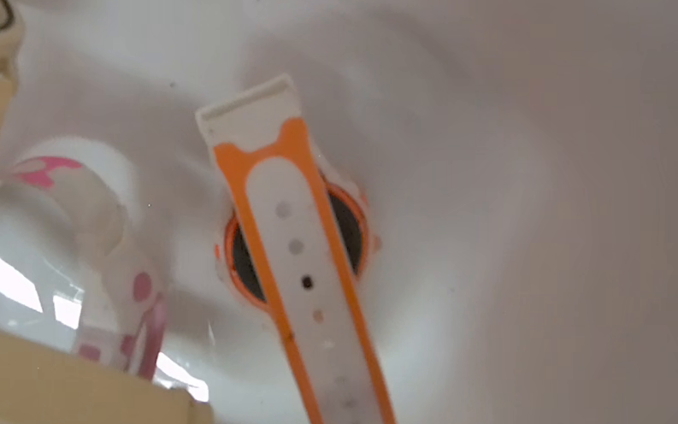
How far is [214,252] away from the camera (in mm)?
126

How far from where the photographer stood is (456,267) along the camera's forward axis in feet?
0.46

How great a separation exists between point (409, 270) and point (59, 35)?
8.9 cm

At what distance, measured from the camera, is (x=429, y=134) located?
4.98 inches

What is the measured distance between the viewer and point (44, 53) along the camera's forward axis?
0.10 meters

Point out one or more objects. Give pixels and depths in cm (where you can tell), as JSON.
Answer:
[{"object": "pink see-through watch", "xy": [85, 262]}, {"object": "orange-and-white watch", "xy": [297, 262], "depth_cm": 10.9}]

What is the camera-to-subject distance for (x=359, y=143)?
12.4 centimetres

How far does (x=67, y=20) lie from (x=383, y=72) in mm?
64

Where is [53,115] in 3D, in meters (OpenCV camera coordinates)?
(-0.059, -0.018, 0.108)

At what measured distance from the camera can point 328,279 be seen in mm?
113

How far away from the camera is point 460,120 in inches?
4.99

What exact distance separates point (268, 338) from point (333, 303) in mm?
28

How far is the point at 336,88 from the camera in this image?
0.12m

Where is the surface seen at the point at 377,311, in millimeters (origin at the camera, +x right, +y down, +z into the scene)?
(7, 21, 140)
